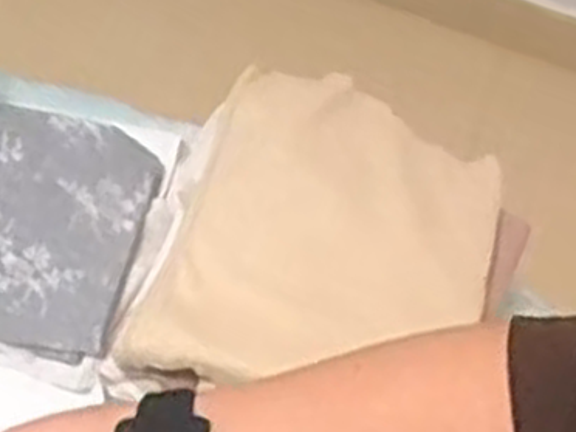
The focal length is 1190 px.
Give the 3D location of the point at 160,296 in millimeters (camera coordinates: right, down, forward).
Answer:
(-90, 56, 833)

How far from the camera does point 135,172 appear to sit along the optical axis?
0.93 metres

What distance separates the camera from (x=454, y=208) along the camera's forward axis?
93.4 cm

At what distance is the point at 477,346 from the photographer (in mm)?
413

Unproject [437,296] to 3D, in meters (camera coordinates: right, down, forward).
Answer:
(0.108, 0.058, 0.898)

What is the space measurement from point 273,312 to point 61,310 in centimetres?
15.5

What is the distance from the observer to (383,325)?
876 millimetres

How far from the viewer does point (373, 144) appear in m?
0.94

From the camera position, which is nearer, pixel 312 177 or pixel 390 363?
pixel 390 363

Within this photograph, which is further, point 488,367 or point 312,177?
point 312,177

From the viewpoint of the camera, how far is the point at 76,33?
1.97m

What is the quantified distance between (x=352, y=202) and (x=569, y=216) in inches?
38.26

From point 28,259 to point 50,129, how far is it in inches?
4.33

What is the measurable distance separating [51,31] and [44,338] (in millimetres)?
1192

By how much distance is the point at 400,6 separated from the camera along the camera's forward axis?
71.63 inches

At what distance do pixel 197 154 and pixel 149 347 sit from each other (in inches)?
7.52

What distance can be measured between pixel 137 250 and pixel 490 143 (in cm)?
104.1

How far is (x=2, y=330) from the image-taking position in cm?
86.6

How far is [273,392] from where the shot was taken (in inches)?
16.57

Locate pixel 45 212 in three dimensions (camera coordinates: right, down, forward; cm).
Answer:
(-18.4, -0.2, 89.3)
